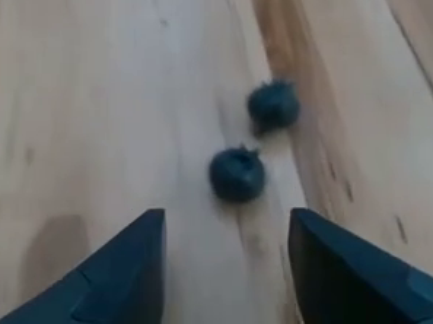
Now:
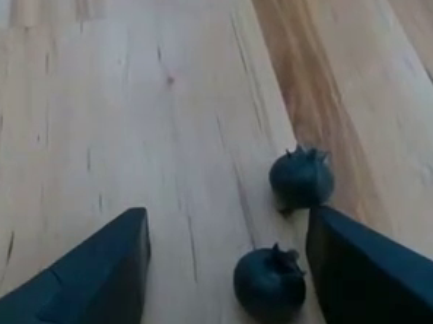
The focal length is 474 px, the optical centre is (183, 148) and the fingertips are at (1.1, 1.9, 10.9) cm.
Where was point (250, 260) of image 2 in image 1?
[222, 156]
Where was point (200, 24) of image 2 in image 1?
out of view
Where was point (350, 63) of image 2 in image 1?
[321, 1]
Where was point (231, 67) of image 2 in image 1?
[217, 9]
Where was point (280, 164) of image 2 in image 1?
[256, 94]
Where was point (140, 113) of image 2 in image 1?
[139, 54]
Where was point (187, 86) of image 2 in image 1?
[178, 28]
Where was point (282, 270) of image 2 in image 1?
[248, 165]
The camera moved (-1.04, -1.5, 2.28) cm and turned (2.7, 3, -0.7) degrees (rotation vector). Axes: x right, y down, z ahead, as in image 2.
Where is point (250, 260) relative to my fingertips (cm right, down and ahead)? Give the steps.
Match in image 1: (222, 156)
Lens distortion: small
With the camera's turn undone = (222, 156) rotated by (-2.7, -3, 0.7) degrees = (197, 179)
Disparity in y = 179 - 260 = -81 px
Pixels from centre = 179 - 148 = 31 px
Depth = (focal length × move down - pixels from centre × move ahead) / disparity = (474 × (-1.5) - 31 × 2.28) / (-81) = (-711 - 70.68) / (-81) = -781.68 / (-81) = 9.7 cm
Right of the camera = (x - centre x) × depth / focal length = (250 - 183) × 9.7 / 474 = 1.4 cm
Down from the camera = (y - centre y) × depth / focal length = (260 - 148) × 9.7 / 474 = 2.3 cm
Offset = (right, down, depth) - fingertips = (1.4, 2.3, 9.7) - (1.1, 1.9, 10.9) = (0.3, 0.4, -1.2) cm
If I closed now, would that point be between the fingertips? yes
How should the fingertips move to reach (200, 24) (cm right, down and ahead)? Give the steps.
Match in image 1: out of view, so can't triangulate
Depth ≈ 14.4 cm
Right of the camera = (x - centre x) × depth / focal length = (200 - 183) × 14.4 / 474 = 0.5 cm
Down from the camera = (y - centre y) × depth / focal length = (24 - 148) × 14.4 / 474 = -3.8 cm
Offset = (right, down, depth) - fingertips = (0.5, -3.8, 14.4) - (1.1, 1.9, 10.9) = (-0.6, -5.7, 3.5) cm
If I closed now, would that point be between the fingertips? no
